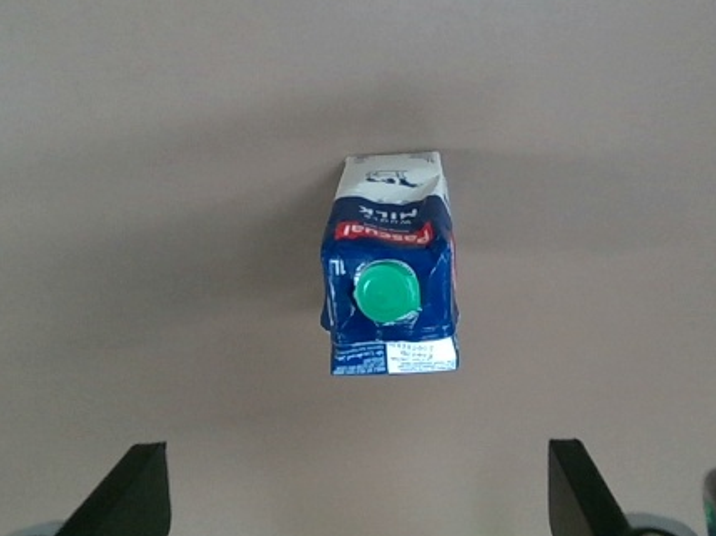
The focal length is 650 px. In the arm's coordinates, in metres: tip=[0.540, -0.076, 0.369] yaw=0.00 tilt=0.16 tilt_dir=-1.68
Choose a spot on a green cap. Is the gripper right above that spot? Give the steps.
Green cap: pixel (388, 288)
Going straight down, the gripper lands at: (386, 201)
Offset right in the image ≈ 0.002 m
Offset up in the image ≈ -0.023 m
Image right, in the arm's axes = (cos(yaw), sin(yaw)) = (cos(0.00), sin(0.00)) = (1.000, 0.000)
Image up, in the arm's axes = (-sin(yaw), cos(yaw)) = (0.000, 1.000)
Move = offset right × image right + offset up × image up = 0.002 × (1.000, 0.000) + (-0.023) × (0.000, 1.000) = (0.002, -0.023) m
Goal = tip + move = (0.540, -0.076) + (0.002, -0.023) = (0.542, -0.099) m
Length of the move = √(0.002² + (-0.023)²) = 0.023 m
Lined up (within 0.02 m)? 0.023 ≥ 0.02, so no
